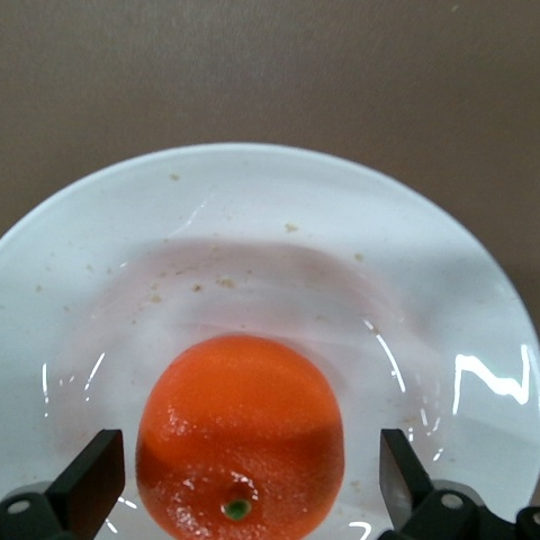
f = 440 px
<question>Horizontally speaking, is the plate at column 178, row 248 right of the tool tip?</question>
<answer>No.</answer>
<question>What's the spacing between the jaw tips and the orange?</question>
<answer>3.5 centimeters.</answer>
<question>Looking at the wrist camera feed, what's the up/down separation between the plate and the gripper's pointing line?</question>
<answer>Up: 7.2 centimeters.</answer>
